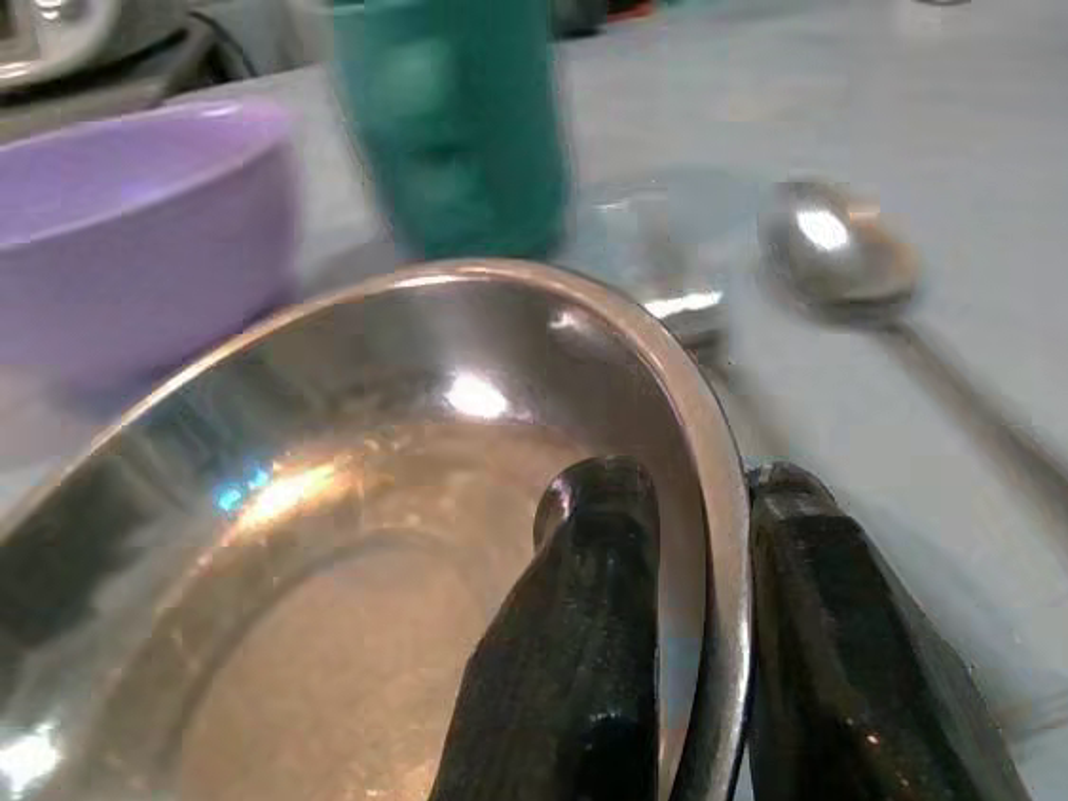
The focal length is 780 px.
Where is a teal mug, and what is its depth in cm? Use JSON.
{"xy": [458, 122], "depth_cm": 22.6}
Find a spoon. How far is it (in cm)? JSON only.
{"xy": [856, 268], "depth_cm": 22.1}
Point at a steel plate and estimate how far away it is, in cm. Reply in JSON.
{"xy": [361, 627], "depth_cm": 15.0}
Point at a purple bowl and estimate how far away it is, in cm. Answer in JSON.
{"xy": [145, 240], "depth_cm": 21.1}
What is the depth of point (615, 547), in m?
0.075
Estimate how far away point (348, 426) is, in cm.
17.8
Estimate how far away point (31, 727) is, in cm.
14.9
